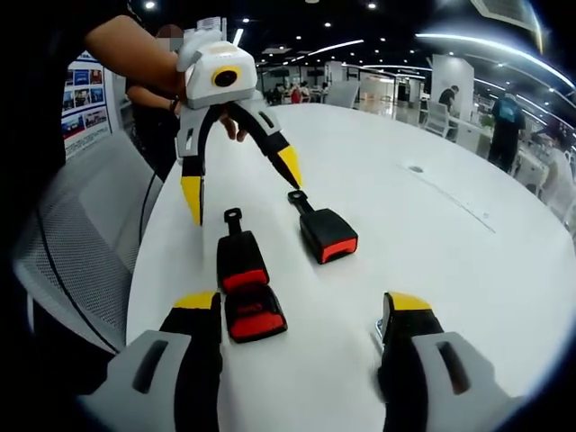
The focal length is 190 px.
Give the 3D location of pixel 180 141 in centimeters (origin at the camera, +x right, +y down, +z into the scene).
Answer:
(-12.0, -7.5, 16.7)

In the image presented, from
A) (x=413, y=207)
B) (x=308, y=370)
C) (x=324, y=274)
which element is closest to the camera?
(x=308, y=370)

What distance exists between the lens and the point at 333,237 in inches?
8.21

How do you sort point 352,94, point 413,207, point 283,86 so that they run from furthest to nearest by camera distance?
point 283,86 > point 352,94 > point 413,207

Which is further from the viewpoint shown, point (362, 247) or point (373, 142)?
point (373, 142)

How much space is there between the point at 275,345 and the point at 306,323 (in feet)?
0.119

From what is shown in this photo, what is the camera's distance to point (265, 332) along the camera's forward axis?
138 millimetres

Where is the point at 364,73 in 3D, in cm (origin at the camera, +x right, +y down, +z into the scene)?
(242.2, -480.2, 494.6)

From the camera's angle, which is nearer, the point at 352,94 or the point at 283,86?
the point at 352,94

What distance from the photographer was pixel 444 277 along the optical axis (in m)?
0.176

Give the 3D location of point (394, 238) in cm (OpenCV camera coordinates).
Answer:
(14.3, 3.6, 24.2)

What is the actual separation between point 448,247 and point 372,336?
0.607ft

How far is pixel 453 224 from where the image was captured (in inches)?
9.89

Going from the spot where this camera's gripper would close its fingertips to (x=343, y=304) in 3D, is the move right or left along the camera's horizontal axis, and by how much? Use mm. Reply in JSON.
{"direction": "right", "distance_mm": 46}

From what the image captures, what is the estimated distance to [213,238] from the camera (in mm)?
258

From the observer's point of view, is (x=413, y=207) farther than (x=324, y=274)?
Yes

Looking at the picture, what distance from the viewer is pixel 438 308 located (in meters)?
0.147

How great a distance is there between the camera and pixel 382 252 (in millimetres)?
224

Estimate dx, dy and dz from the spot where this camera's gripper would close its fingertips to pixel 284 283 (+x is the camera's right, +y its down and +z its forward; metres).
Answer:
(-0.014, 0.016, 0.073)

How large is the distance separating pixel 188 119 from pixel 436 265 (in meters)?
0.348

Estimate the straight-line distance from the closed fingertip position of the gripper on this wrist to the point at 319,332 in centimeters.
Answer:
6.0

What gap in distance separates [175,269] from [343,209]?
0.873 feet

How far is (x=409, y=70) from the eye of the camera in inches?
155.84

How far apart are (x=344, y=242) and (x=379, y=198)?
0.544ft

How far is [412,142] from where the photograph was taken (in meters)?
0.626

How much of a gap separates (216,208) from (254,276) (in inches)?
7.41

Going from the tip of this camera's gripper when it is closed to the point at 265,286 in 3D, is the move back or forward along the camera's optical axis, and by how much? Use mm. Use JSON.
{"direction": "forward", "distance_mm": 47}
